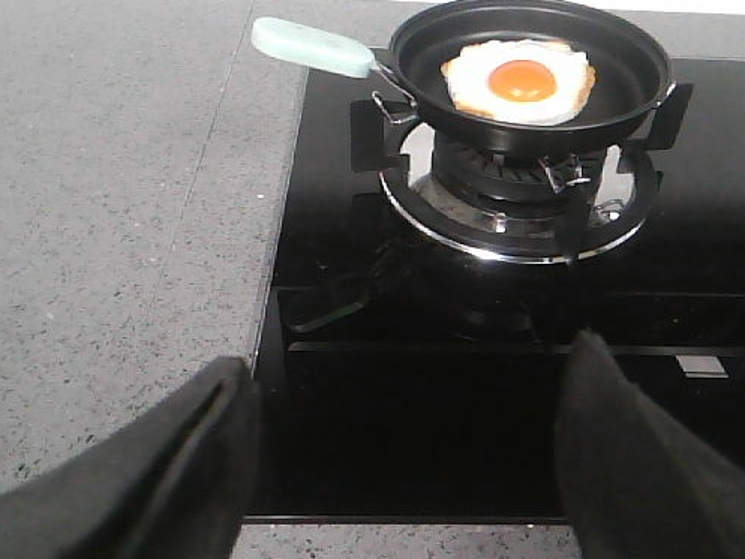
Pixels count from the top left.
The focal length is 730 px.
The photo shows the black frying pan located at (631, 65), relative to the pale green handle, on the right.
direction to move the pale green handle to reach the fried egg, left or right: right
